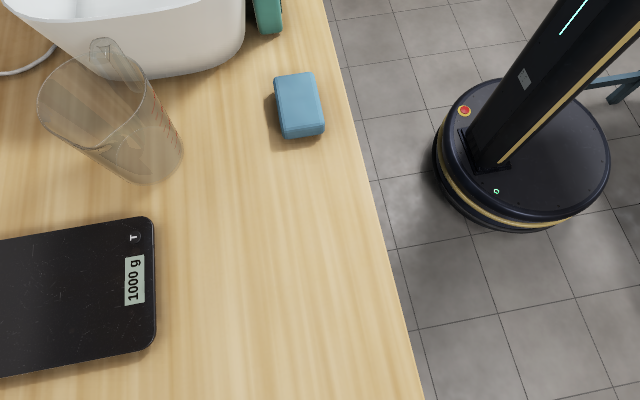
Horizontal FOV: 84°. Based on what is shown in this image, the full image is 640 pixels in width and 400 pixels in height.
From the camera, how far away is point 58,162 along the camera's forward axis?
52.8 cm

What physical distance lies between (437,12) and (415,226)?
1164mm

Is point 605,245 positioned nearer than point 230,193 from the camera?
No

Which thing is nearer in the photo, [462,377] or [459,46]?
[462,377]

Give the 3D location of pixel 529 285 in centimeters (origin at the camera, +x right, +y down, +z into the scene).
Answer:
(78.6, 32.1, 134.4)

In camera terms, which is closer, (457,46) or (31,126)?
(31,126)

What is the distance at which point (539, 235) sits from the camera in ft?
4.635

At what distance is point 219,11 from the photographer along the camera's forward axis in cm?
48.8

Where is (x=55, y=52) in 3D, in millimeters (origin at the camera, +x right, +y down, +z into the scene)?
(-445, -248, 602)

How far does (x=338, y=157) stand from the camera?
52.9cm

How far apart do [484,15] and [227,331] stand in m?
2.012

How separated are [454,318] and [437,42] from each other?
4.254ft

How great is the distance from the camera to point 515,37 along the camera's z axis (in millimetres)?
1775

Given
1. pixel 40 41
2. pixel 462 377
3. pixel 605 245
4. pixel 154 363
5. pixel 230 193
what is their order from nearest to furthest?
pixel 154 363, pixel 230 193, pixel 40 41, pixel 462 377, pixel 605 245

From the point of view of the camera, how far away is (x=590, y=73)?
0.783 meters

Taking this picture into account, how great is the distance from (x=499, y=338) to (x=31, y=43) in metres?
1.518

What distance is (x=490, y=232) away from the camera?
141.8 centimetres

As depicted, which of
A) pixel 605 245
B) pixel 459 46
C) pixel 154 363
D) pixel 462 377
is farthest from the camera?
pixel 459 46

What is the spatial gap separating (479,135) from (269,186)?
0.898 m

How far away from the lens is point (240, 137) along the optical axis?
1.778ft

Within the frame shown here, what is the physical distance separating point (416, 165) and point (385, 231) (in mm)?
328

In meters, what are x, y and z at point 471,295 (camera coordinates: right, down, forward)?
(0.563, 0.355, 1.331)

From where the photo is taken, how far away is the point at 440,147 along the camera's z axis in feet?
4.448
